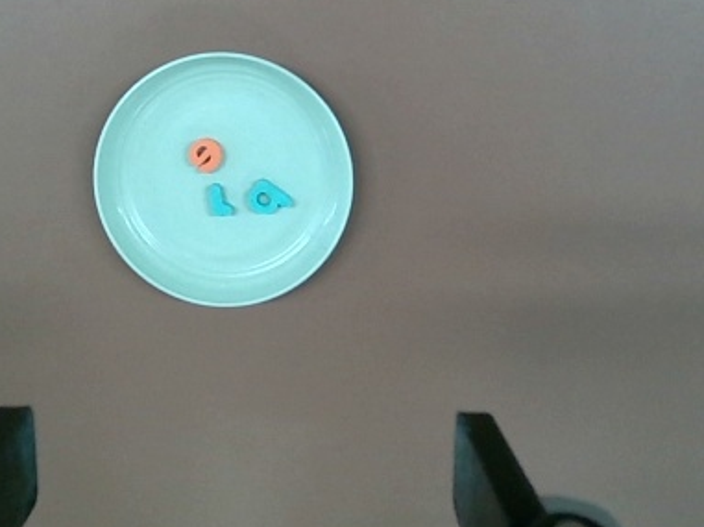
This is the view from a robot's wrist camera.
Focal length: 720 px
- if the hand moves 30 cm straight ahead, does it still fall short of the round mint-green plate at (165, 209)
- yes
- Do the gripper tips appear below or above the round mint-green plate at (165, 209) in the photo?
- below
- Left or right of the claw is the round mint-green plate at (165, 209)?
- left
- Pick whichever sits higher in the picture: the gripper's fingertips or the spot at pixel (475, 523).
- the gripper's fingertips
